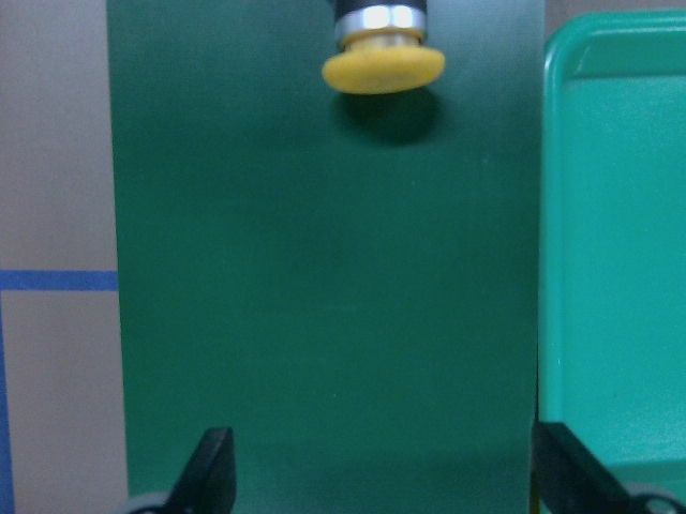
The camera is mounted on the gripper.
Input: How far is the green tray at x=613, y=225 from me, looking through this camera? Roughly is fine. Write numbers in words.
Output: two hundred forty-nine millimetres
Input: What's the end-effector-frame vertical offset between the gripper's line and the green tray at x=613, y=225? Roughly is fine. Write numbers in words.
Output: sixty-three millimetres up
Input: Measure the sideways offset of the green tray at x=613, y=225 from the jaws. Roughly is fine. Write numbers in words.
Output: one hundred twenty-two millimetres right
